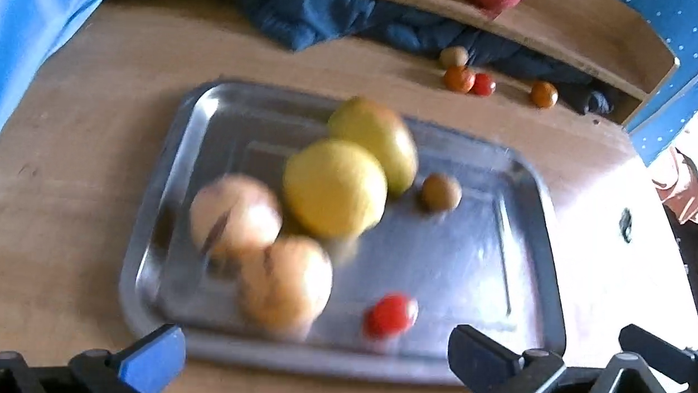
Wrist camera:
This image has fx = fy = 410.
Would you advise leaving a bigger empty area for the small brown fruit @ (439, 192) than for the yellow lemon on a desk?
no
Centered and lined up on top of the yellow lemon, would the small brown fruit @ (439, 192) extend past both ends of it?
no
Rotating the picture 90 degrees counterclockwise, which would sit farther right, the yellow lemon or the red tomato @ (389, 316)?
the red tomato
